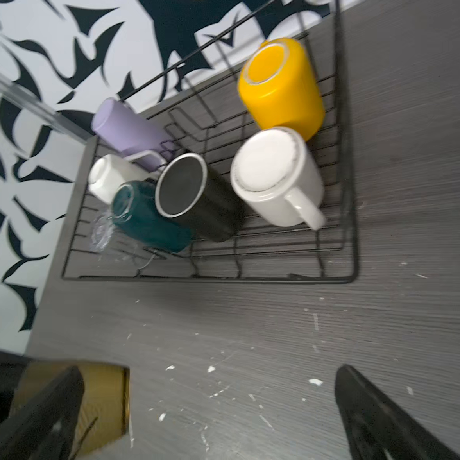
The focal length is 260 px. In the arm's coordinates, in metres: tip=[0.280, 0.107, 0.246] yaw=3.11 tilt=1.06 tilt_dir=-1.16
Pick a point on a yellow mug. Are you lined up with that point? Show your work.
Yellow mug: pixel (278, 87)
Spot straight below the gripper: (355, 370)
Error right in the picture ≈ 0.001 m
Error up in the picture ≈ 0.256 m
Picture right, in the arm's axes = (cos(yaw), sin(yaw)) = (cos(3.11), sin(3.11)) = (-1.000, 0.032)
Picture up, in the arm's axes = (-sin(yaw), cos(yaw)) = (-0.032, -1.000)
Move = error right * picture right + error up * picture up = 0.001 * (-1.000, 0.032) + 0.256 * (-0.032, -1.000) = (-0.009, -0.256) m
Target = tip + move = (0.280, 0.107) + (-0.009, -0.256) = (0.271, -0.149) m
Length of the move = sqrt((-0.009)^2 + (-0.256)^2) = 0.256 m
Lined up (within 0.02 m)? 0.256 >= 0.02, so no
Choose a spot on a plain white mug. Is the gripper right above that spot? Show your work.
Plain white mug: pixel (275, 175)
Spot straight below the gripper: (355, 370)
Error right in the picture ≈ -0.017 m
Error up in the picture ≈ 0.162 m
Picture right, in the arm's axes = (cos(yaw), sin(yaw)) = (cos(3.11), sin(3.11)) = (-1.000, 0.032)
Picture up, in the arm's axes = (-sin(yaw), cos(yaw)) = (-0.032, -1.000)
Move = error right * picture right + error up * picture up = -0.017 * (-1.000, 0.032) + 0.162 * (-0.032, -1.000) = (0.012, -0.163) m
Target = tip + move = (0.280, 0.107) + (0.012, -0.163) = (0.292, -0.056) m
Length of the move = sqrt(0.012^2 + (-0.163)^2) = 0.163 m
Lined up (within 0.02 m)? 0.163 >= 0.02, so no
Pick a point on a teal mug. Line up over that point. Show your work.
Teal mug: pixel (137, 218)
Spot straight below the gripper: (355, 370)
Error right in the picture ≈ -0.197 m
Error up in the picture ≈ 0.161 m
Picture right, in the arm's axes = (cos(yaw), sin(yaw)) = (cos(3.11), sin(3.11)) = (-1.000, 0.032)
Picture up, in the arm's axes = (-sin(yaw), cos(yaw)) = (-0.032, -1.000)
Move = error right * picture right + error up * picture up = -0.197 * (-1.000, 0.032) + 0.161 * (-0.032, -1.000) = (0.192, -0.167) m
Target = tip + move = (0.280, 0.107) + (0.192, -0.167) = (0.472, -0.060) m
Length of the move = sqrt(0.192^2 + (-0.167)^2) = 0.254 m
Already lined up (within 0.02 m)? 0.254 >= 0.02, so no
